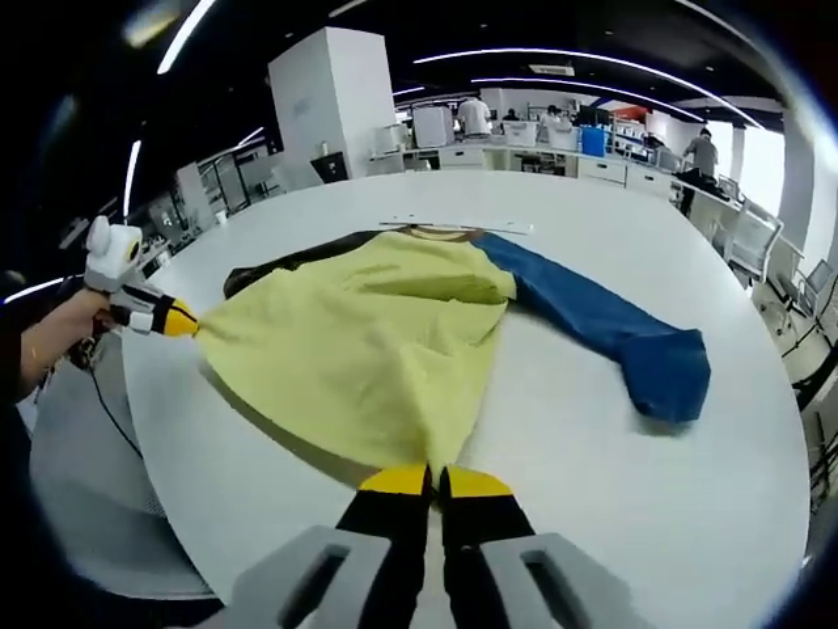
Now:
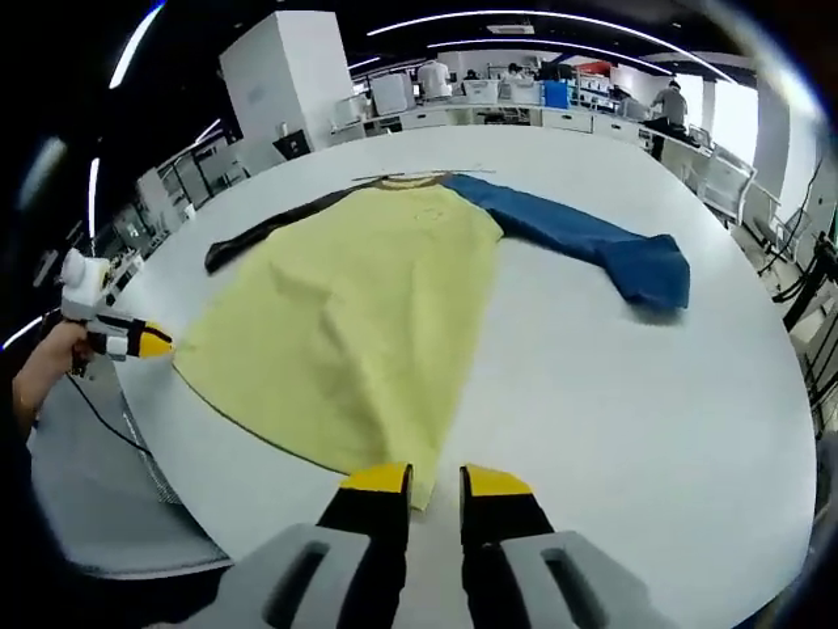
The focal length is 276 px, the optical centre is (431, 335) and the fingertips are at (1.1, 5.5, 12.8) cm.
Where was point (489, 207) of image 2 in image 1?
[515, 275]
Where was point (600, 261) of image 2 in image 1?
[617, 356]
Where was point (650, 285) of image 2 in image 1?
[664, 390]
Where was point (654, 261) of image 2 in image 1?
[674, 361]
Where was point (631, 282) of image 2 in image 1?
[644, 386]
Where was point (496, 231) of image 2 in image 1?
[518, 304]
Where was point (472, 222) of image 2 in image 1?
[495, 289]
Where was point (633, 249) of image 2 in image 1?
[654, 346]
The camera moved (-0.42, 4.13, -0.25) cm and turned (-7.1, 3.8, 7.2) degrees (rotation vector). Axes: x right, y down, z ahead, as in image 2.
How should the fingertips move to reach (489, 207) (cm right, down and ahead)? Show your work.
Match in image 1: (515, 275)
Lens distortion: too large to triangulate
Estimated depth ≈ 28.5 cm
Right of the camera ≈ 6.6 cm
Down from the camera ≈ -14.6 cm
Offset = (right, down, depth) − fingertips = (6.6, -14.6, 28.5) − (1.1, 5.5, 12.8) = (5.5, -20.1, 15.7) cm
Between the fingers? no
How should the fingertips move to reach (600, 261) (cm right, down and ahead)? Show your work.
Match in image 1: (617, 356)
Lens distortion: too large to triangulate
Estimated depth ≈ 21.1 cm
Right of the camera ≈ 15.4 cm
Down from the camera ≈ -6.8 cm
Offset = (right, down, depth) − fingertips = (15.4, -6.8, 21.1) − (1.1, 5.5, 12.8) = (14.3, -12.3, 8.3) cm
Between the fingers? no
